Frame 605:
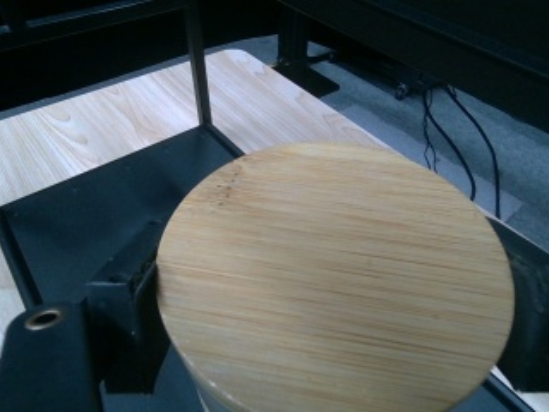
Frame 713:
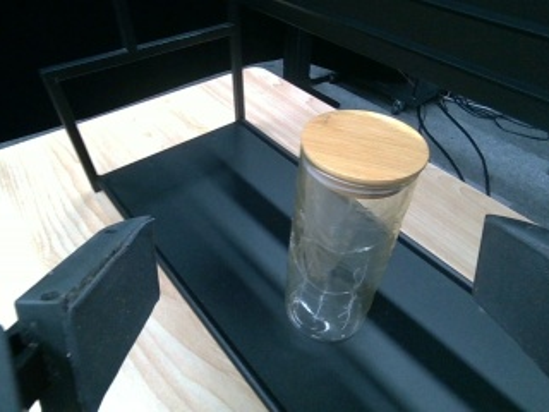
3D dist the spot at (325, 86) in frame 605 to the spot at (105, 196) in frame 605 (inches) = 57
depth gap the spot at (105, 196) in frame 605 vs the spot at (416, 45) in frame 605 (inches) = 6
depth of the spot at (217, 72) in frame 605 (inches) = 19
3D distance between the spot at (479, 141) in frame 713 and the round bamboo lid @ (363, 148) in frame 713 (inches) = 66
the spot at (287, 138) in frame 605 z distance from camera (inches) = 15
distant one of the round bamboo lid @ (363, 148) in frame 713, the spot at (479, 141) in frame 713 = spot at (479, 141) in frame 713
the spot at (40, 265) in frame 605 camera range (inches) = 10
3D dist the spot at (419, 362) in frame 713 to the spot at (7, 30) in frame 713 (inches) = 52
